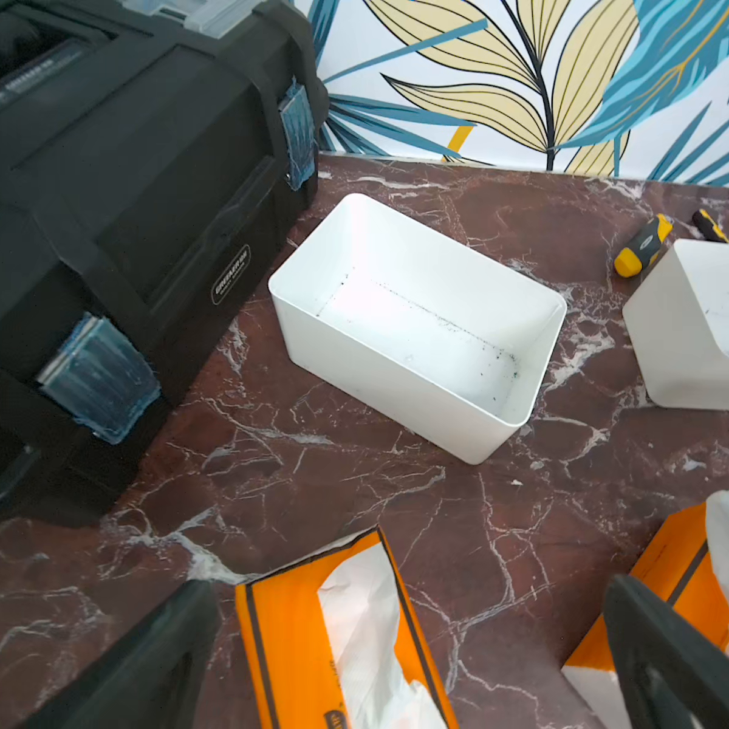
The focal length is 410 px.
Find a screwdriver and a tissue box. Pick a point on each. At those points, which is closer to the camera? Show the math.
Screwdriver: pixel (638, 254), depth ~ 49.4 cm
Tissue box: pixel (294, 669), depth ~ 20.9 cm
Compare the depths: 20.9 < 49.4
Answer: tissue box
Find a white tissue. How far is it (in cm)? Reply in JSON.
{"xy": [387, 702], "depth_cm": 20.3}
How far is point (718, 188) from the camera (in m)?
0.630
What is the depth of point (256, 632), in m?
0.217
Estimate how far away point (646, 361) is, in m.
0.427
